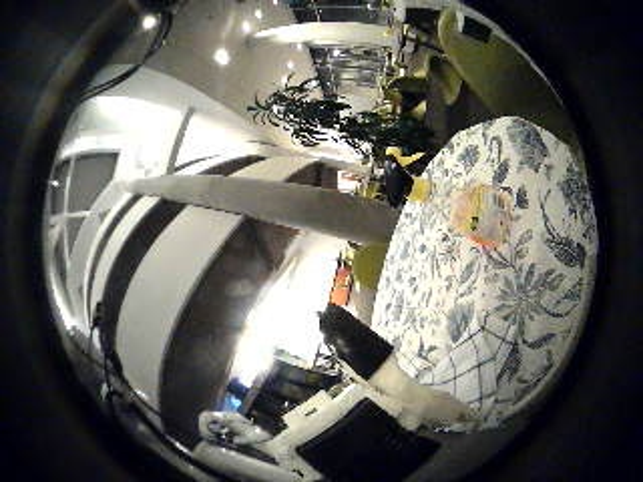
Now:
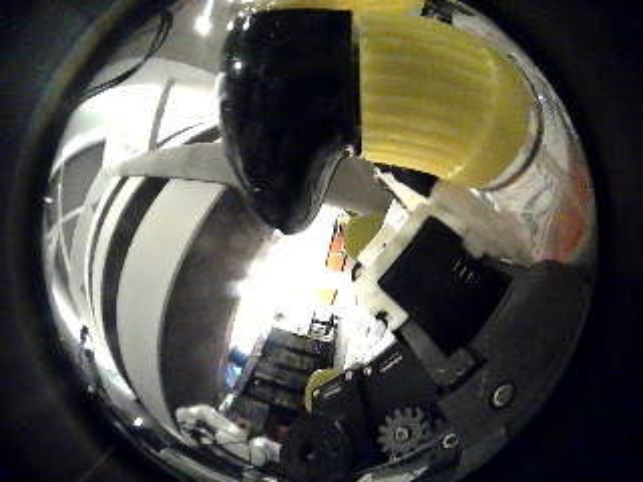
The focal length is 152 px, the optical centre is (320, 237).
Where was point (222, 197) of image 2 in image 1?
[239, 227]
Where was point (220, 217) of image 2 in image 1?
[235, 246]
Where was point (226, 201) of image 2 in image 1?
[242, 231]
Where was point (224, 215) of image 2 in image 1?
[240, 244]
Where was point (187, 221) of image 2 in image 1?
[205, 246]
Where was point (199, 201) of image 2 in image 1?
[217, 229]
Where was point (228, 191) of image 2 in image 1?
[244, 223]
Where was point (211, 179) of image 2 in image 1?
[229, 210]
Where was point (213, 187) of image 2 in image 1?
[231, 218]
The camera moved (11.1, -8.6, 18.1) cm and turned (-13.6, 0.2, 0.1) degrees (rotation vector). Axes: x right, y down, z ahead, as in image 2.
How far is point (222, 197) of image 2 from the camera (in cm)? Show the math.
In image 1: (239, 227)
Lens distortion: too large to triangulate
Estimated depth ≈ 168.5 cm
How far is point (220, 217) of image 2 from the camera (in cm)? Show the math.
In image 1: (235, 246)
Lens distortion: too large to triangulate
Estimated depth ≈ 174.7 cm
